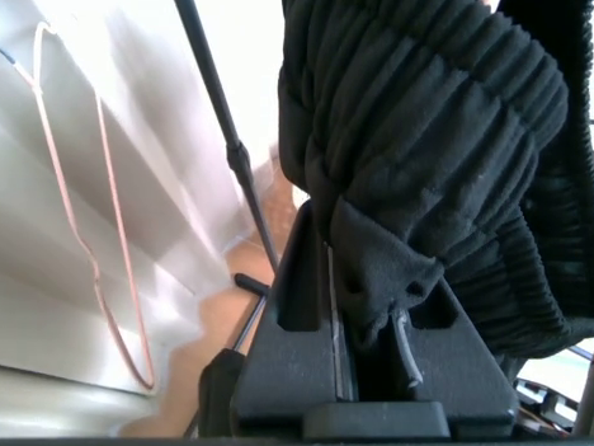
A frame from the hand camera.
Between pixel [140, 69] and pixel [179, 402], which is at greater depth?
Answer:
pixel [179, 402]
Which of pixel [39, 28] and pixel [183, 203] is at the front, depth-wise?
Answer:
pixel [39, 28]
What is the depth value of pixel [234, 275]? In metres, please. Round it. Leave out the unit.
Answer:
1.50
